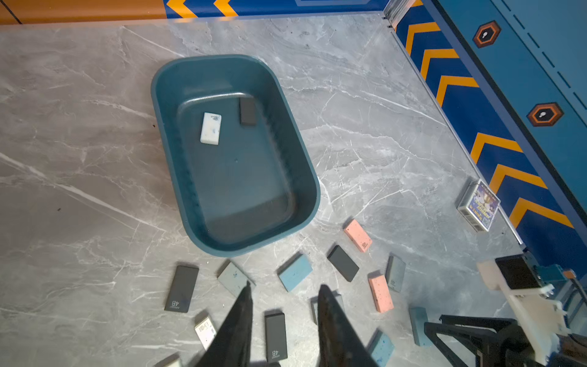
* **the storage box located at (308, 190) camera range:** 28 centimeters
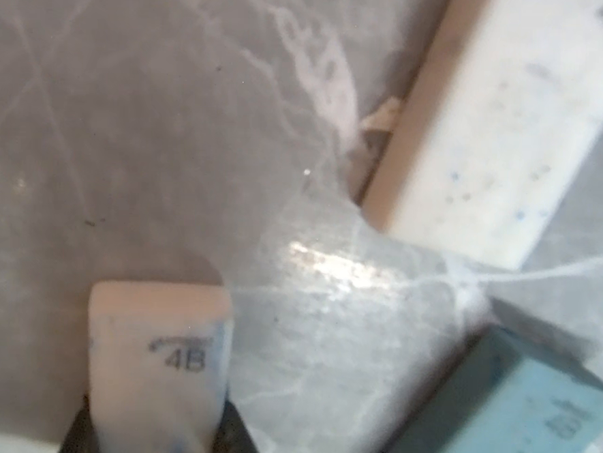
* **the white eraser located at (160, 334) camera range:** 8 centimeters
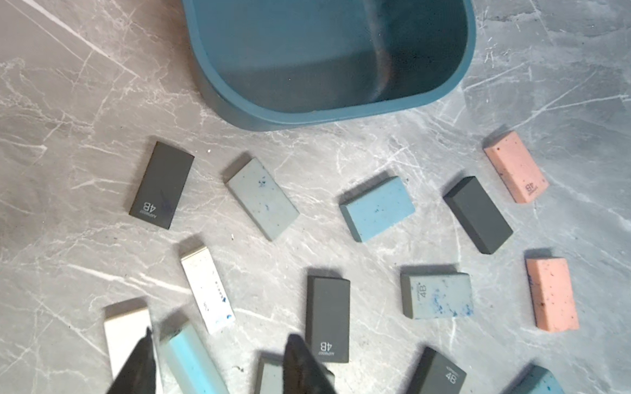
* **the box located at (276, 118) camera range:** 17 centimeters
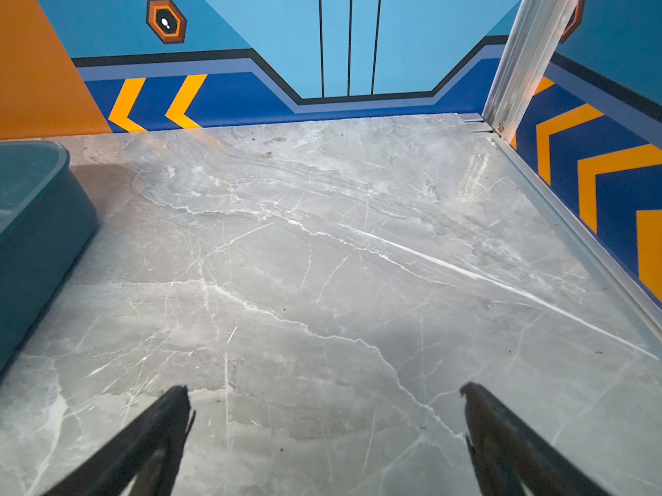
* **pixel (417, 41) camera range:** 37 centimeters
